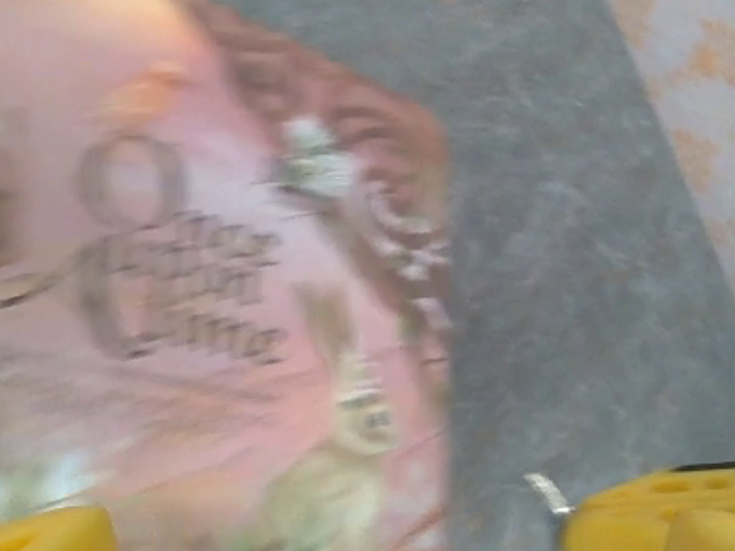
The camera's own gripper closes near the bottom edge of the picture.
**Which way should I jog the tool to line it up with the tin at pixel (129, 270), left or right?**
left

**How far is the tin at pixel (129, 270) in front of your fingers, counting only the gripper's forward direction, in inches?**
3.8

